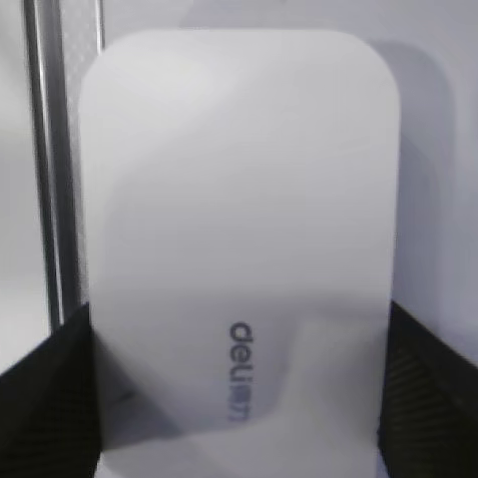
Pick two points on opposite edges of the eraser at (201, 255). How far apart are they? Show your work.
Actual size ≈ 5.9 cm
Edge pixels: (86, 255), (393, 255)
Size in pixels = 393 - 86 = 307 px
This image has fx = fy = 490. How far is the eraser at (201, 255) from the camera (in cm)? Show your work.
Depth = focal length * actual size / size in pixels = 490 * 5.9 / 307 = 9.4 cm
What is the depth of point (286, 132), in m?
0.090
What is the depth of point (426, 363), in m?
0.086
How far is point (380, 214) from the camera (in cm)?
9.3
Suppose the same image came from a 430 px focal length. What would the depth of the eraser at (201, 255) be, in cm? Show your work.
Depth = focal length * actual size / size in pixels = 430 * 5.9 / 307 = 8.3 cm
